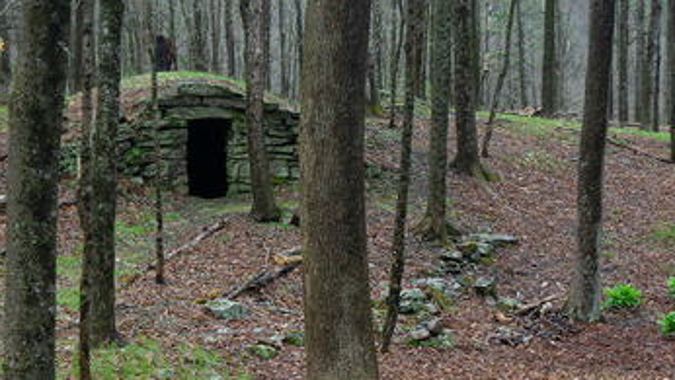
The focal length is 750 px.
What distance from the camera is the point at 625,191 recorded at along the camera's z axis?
17.7 meters

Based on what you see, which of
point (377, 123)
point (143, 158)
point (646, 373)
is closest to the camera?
point (646, 373)

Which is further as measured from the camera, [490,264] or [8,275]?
[490,264]

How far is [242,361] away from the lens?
803 cm

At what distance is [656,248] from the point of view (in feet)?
46.7

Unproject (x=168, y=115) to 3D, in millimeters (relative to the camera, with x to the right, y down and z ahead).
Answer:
(-3475, -1507, 15539)

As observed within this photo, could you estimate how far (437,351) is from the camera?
926 cm

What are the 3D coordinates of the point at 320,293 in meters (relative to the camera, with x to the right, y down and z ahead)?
(-0.12, 0.75, 5.39)

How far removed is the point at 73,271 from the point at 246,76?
473cm

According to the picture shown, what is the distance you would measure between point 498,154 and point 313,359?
47.2 ft

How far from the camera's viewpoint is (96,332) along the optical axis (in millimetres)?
7625

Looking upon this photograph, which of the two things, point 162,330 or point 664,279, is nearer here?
point 162,330

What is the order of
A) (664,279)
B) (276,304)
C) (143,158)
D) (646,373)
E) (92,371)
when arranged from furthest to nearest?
(143,158) → (664,279) → (276,304) → (646,373) → (92,371)

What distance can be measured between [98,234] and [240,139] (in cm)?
882

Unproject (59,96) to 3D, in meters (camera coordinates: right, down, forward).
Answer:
(-1.31, -0.44, 3.55)

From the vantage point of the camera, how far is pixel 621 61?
23.3 metres

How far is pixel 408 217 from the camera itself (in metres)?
14.4

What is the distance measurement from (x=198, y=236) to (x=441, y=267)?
13.6ft

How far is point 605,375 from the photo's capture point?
836 cm

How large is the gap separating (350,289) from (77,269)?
7.12 m

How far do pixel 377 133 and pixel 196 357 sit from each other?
12.0 metres

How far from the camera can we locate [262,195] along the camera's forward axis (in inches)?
544

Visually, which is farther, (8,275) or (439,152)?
(439,152)
